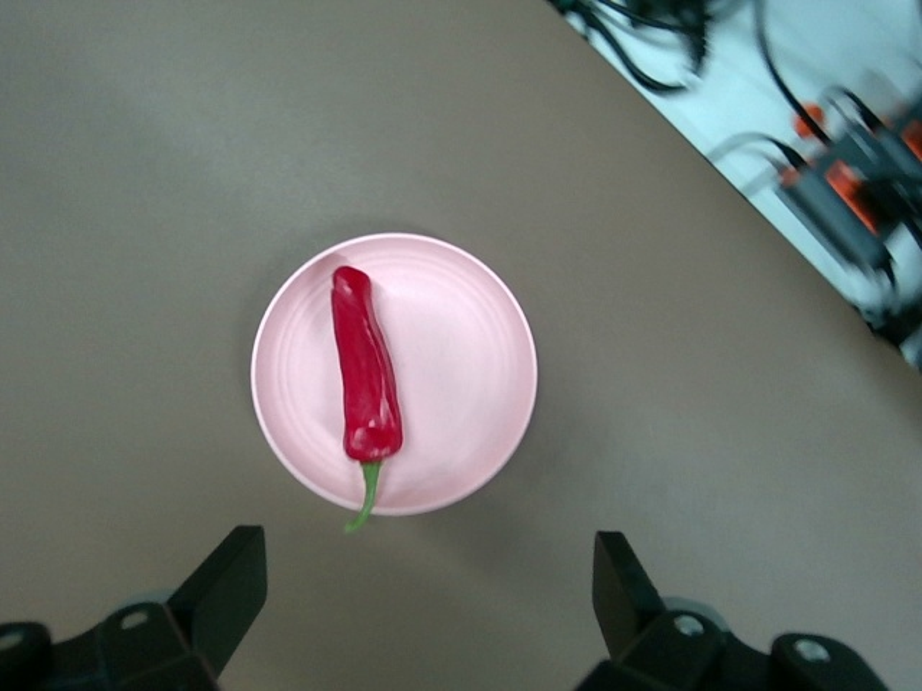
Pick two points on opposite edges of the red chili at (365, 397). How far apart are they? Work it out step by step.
Actual span ≈ 3.6 cm
Endpoints: (343, 399), (396, 395)
Span in the image = √((396 − 343)² + (399 − 395)²) = 53 px
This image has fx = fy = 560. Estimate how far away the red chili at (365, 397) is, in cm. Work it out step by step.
Depth = focal length × actual span ÷ span in the image = 560 × 3.6 ÷ 53 = 38.0 cm
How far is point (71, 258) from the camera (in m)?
0.380
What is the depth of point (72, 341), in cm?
38.7
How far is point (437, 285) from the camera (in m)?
0.405
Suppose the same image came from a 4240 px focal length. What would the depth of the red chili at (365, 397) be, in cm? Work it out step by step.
Depth = focal length × actual span ÷ span in the image = 4240 × 3.6 ÷ 53 = 288.0 cm
